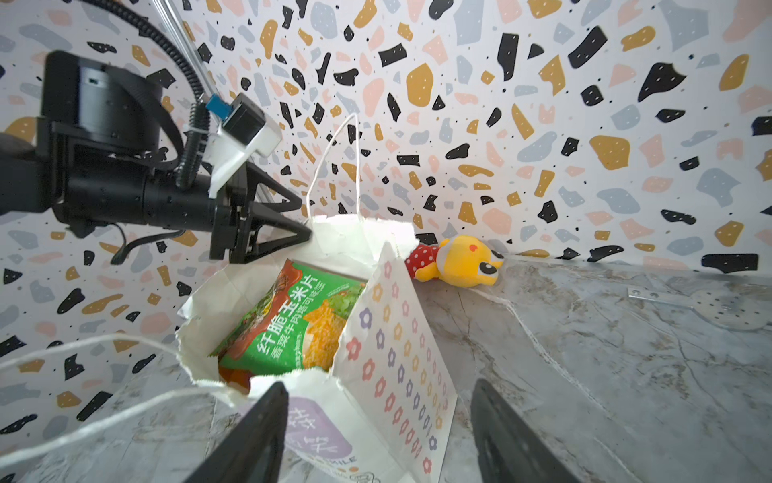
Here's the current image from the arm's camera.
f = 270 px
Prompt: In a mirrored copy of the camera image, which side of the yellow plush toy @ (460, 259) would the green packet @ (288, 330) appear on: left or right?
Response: Right

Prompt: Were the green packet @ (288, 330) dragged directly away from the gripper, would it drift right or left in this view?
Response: Left

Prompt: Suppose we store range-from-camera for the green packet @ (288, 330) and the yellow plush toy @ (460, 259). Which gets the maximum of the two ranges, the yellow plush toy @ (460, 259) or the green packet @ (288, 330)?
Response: The yellow plush toy

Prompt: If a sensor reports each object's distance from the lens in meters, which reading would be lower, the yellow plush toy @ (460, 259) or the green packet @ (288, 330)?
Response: The green packet

